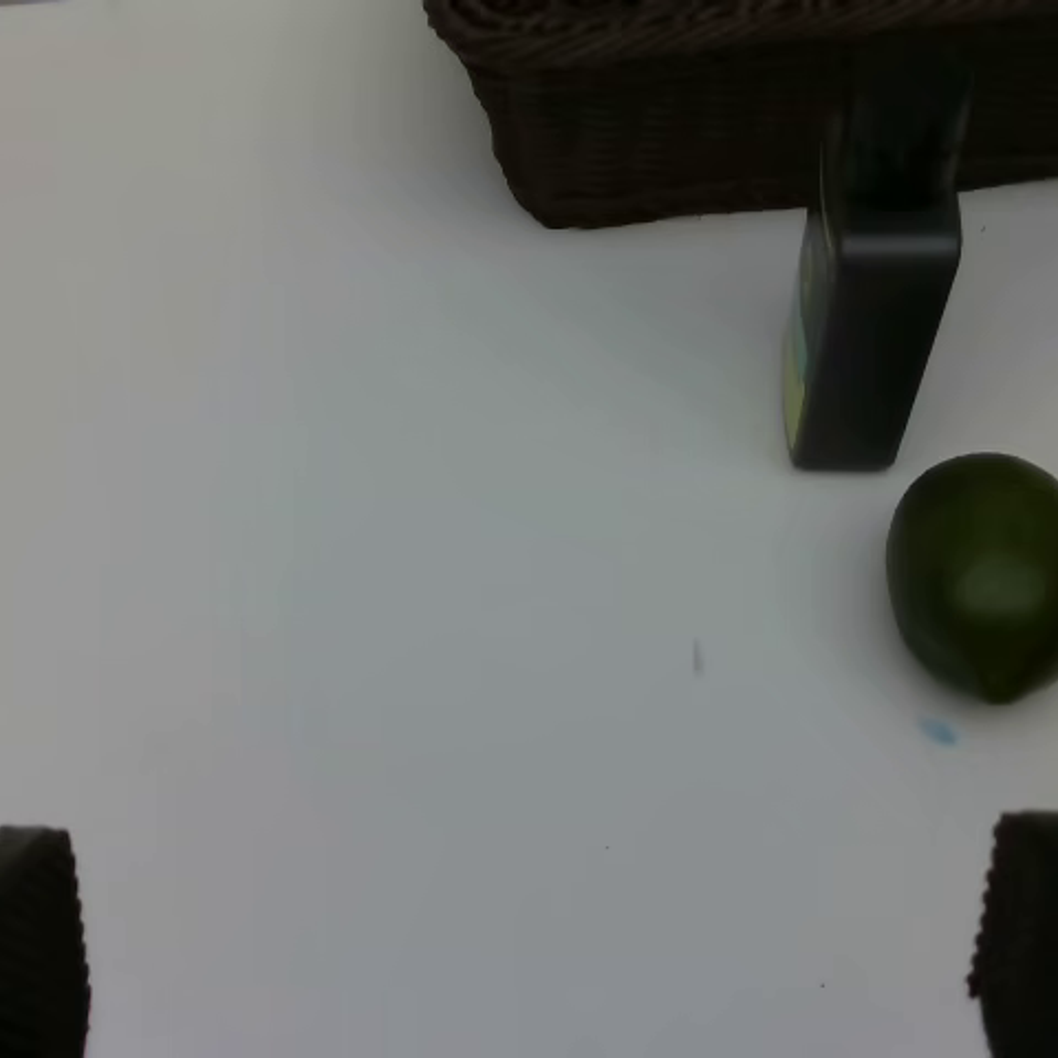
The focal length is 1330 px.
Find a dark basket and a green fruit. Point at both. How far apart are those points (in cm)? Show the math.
Dark basket: at (635, 111), depth ≈ 46.1 cm
Green fruit: at (992, 556), depth ≈ 37.1 cm
Offset across the image ≈ 17.6 cm
Depth offset = 46.1 − 37.1 = 9.0 cm
Distance = √(offset across the image² + depth offset²) = √(17.6² + 9.0²) = 19.8 cm
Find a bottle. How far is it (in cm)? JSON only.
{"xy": [880, 258], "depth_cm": 36.8}
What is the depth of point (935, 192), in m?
0.369
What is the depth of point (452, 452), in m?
0.458
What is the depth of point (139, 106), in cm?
56.9
